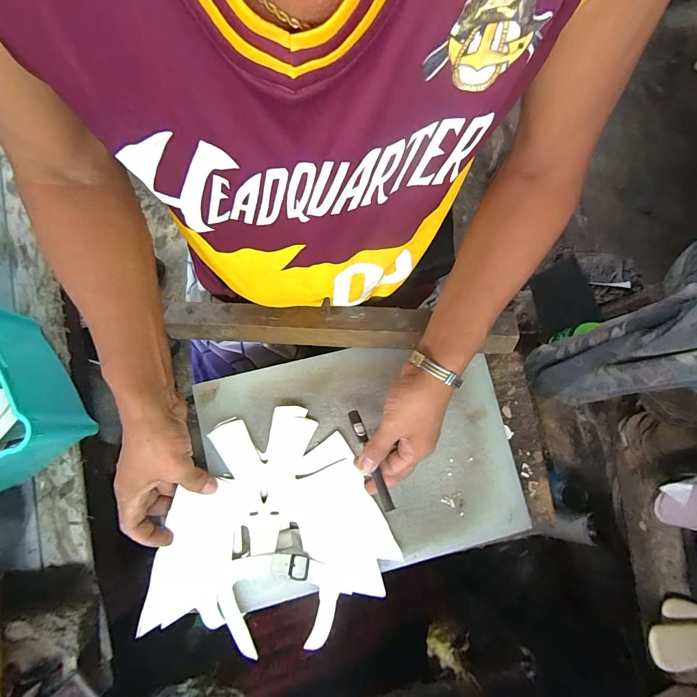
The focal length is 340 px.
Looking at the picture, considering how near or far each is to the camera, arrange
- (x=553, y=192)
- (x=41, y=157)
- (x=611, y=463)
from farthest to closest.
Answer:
(x=611, y=463) → (x=553, y=192) → (x=41, y=157)

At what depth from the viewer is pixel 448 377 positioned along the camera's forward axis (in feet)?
1.091

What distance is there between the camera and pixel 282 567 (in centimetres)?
37.1

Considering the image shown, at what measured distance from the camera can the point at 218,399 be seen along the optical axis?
1.393 ft

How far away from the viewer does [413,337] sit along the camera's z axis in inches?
16.22

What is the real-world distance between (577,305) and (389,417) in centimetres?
66.6

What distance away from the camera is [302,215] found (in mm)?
276

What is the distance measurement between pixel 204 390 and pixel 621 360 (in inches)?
20.27

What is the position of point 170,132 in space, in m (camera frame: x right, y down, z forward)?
(-0.113, -0.137, 0.213)

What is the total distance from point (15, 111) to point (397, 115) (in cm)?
26.8

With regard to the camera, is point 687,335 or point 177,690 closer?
point 687,335

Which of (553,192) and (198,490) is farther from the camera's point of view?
(198,490)

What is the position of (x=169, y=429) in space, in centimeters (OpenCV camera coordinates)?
(-18.4, 8.4, 34.7)

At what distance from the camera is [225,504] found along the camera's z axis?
401 millimetres

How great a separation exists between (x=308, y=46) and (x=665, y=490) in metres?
0.540

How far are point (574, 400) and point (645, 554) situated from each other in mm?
228

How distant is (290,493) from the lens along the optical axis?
16.04 inches

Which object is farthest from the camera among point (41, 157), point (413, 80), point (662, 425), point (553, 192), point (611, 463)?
point (611, 463)

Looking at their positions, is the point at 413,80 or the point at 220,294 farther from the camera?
the point at 220,294

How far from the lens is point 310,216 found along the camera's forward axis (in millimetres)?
277

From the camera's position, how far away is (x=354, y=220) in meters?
0.281

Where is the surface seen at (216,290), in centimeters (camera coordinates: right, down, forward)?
(-19.0, -8.4, 48.5)

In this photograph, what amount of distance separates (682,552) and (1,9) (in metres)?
0.814
